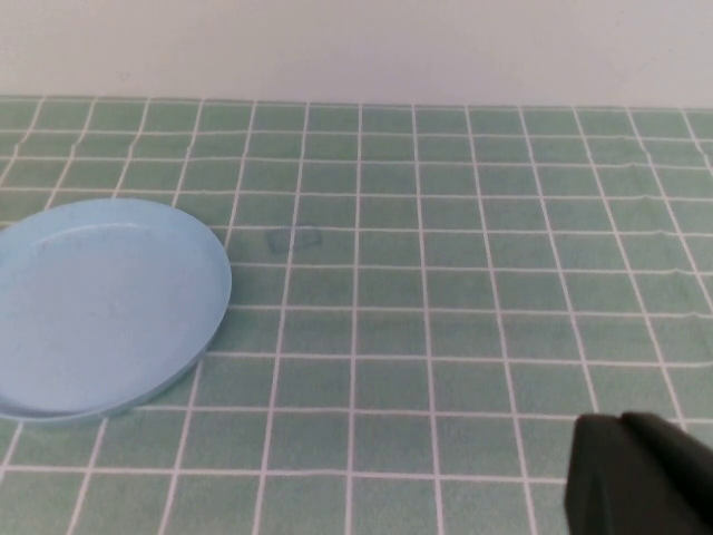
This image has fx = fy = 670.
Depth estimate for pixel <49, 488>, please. Around 14.4 in.
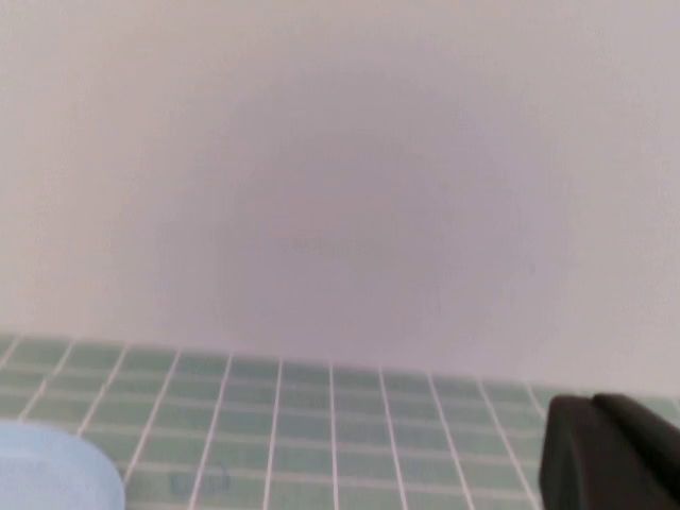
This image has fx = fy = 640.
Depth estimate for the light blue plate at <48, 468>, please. Around 17.3 in.
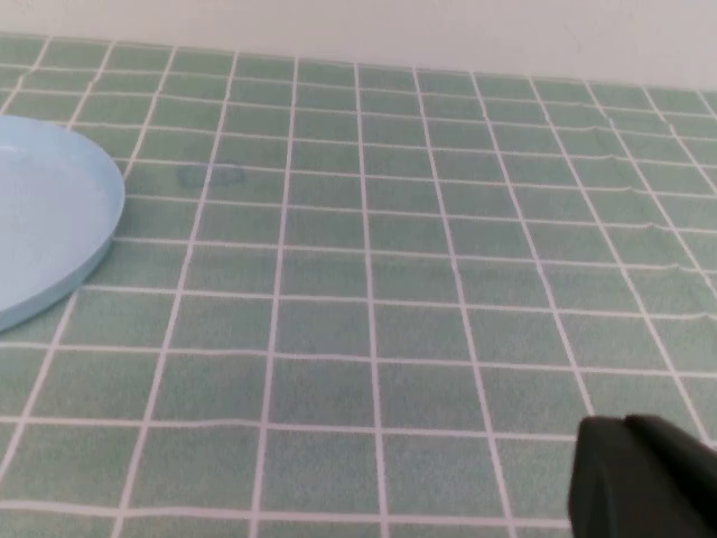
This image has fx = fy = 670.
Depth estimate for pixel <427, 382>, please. Around 12.2 in.
